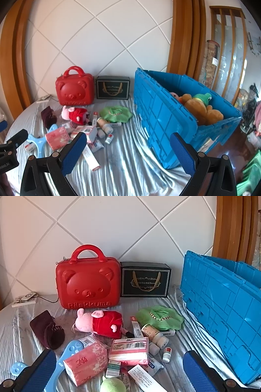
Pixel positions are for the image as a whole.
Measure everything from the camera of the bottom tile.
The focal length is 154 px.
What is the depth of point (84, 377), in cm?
38.2
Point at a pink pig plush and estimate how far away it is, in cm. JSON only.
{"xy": [98, 322], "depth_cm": 54.2}
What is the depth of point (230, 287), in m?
0.366
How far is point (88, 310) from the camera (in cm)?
73.4
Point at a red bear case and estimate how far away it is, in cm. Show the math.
Pixel: (88, 285)
Endpoints: (55, 278), (120, 274)
Size in pixels = √((120 − 55)² + (278 − 274)²) = 65 px
Physical size ≈ 29.2 cm
Depth = focal length × physical size / size in pixels = 154 × 29.2 / 65 = 69.2 cm
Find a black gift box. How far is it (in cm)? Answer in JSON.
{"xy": [145, 279], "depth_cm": 81.0}
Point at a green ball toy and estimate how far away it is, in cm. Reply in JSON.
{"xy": [112, 390], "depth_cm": 34.1}
